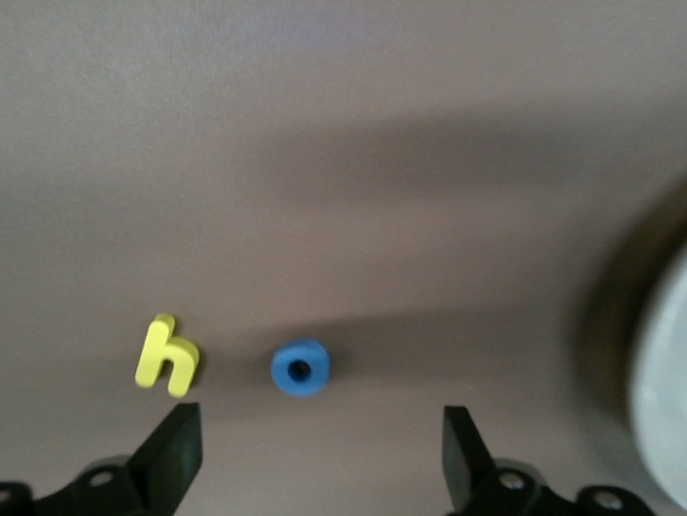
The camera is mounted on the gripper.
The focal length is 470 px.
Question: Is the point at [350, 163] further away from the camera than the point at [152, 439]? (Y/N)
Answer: Y

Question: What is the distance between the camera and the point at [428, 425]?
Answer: approx. 22.5 cm

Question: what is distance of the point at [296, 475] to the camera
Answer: approx. 23.4 cm

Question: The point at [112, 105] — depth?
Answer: approx. 17.8 cm

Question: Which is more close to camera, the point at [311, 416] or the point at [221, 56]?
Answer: the point at [221, 56]

